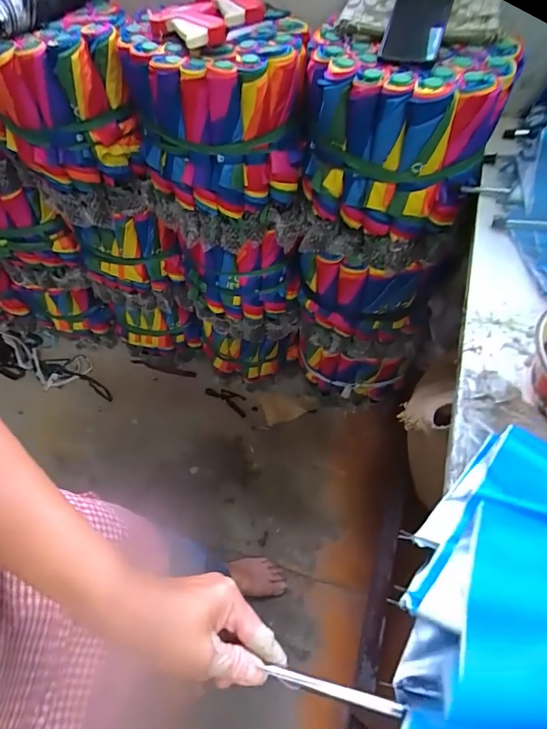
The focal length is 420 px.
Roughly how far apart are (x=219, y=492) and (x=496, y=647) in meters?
0.97

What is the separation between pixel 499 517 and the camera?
321mm

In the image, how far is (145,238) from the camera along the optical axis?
93.0 centimetres

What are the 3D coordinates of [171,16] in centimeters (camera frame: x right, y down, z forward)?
(-15.2, -51.6, 62.9)

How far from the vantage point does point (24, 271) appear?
3.855 feet

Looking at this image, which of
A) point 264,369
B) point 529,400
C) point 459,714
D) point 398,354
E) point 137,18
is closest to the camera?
point 459,714

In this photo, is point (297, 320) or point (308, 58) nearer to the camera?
point (308, 58)

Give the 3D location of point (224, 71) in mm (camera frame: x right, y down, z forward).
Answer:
(-68, -410, 592)

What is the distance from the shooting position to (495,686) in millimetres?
255

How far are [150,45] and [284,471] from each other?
988 millimetres

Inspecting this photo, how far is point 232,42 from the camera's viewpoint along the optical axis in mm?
604

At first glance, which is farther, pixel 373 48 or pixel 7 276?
pixel 7 276

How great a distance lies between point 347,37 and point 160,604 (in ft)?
2.28

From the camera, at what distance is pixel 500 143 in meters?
0.69

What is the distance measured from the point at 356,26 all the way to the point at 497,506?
0.60 meters

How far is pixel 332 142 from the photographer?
0.63 m

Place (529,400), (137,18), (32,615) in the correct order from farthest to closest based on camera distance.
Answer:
(137,18) > (529,400) > (32,615)

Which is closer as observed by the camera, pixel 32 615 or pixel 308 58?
pixel 32 615

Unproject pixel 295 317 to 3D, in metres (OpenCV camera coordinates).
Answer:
(0.055, -0.119, 1.067)

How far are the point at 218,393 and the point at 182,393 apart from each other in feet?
0.38

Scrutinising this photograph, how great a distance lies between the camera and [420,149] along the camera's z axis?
0.57 metres

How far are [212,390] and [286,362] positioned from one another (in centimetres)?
25.8

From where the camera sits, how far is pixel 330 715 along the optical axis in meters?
0.88
